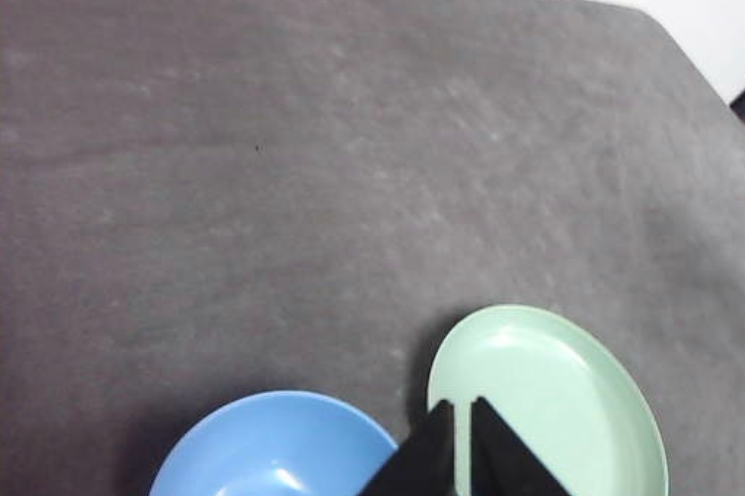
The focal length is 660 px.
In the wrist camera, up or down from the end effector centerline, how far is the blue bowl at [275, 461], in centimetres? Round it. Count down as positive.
+16
